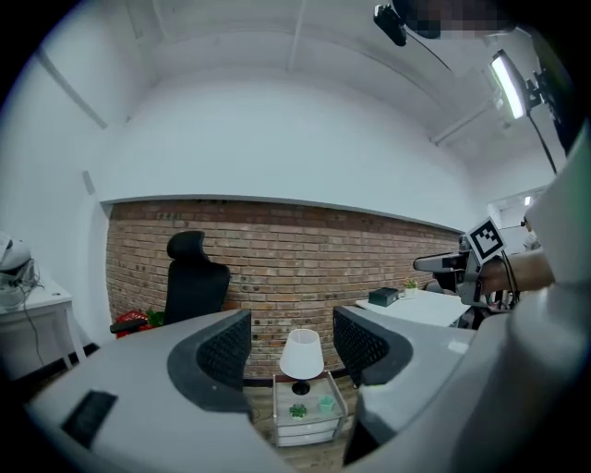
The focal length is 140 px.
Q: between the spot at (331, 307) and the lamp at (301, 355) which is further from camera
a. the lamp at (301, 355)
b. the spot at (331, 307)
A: b
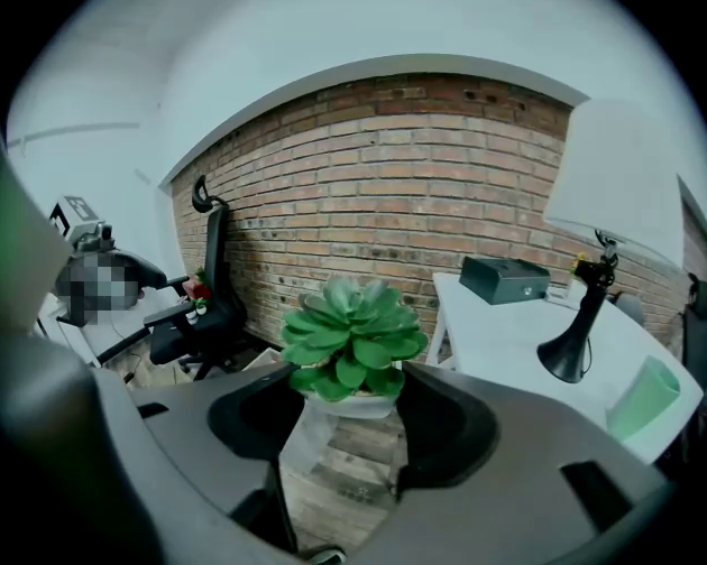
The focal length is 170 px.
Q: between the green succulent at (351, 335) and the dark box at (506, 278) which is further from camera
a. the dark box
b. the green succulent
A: a
